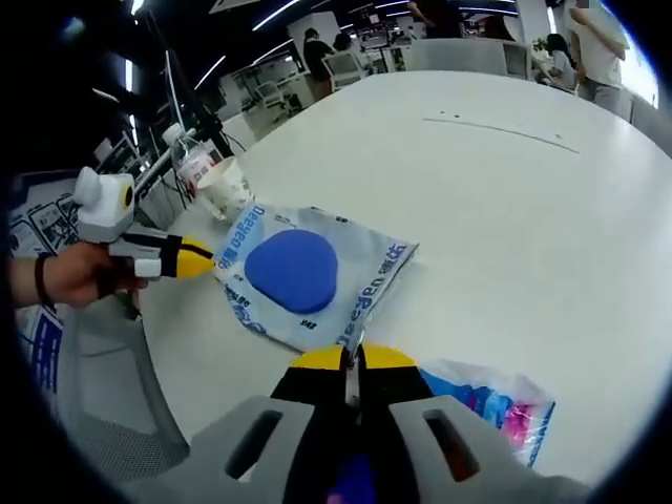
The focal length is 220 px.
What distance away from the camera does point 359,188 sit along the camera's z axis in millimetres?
253

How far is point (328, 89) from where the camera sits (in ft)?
9.205

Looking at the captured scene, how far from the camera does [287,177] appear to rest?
33.3cm

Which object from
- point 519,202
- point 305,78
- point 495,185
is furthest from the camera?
point 305,78

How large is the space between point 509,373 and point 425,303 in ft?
0.266

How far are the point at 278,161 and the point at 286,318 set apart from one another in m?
0.328

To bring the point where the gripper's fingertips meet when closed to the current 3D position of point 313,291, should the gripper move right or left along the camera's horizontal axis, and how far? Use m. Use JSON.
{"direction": "left", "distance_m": 0.037}

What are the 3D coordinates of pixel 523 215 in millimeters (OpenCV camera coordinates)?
(167, -28, 158)

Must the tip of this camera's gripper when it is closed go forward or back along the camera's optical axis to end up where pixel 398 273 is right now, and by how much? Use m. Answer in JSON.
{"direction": "forward", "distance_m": 0.027}

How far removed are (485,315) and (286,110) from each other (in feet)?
15.330

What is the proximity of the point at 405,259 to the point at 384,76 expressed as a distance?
94.3 cm

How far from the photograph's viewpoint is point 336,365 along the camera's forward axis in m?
0.086

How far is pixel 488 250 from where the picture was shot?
0.502 ft

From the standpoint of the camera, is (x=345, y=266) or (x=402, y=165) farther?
(x=402, y=165)

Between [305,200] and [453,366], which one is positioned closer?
[453,366]

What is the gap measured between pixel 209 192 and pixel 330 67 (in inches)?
114.03

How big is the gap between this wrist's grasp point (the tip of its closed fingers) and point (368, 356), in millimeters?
35

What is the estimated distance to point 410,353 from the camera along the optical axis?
12.9 centimetres

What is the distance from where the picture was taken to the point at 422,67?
3693 mm

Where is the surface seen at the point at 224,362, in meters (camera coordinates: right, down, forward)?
(-0.113, 0.108, 0.161)

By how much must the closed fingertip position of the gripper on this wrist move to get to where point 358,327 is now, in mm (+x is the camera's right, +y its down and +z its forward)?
(-4, -6, 1)

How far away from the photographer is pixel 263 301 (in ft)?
0.605

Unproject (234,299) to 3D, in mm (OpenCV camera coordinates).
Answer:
(-112, 54, 198)

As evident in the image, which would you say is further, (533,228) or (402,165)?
(402,165)

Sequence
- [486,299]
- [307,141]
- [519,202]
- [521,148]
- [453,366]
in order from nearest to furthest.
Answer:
[453,366] → [486,299] → [519,202] → [521,148] → [307,141]

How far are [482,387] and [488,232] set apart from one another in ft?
0.437

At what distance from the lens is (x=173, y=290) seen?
258mm
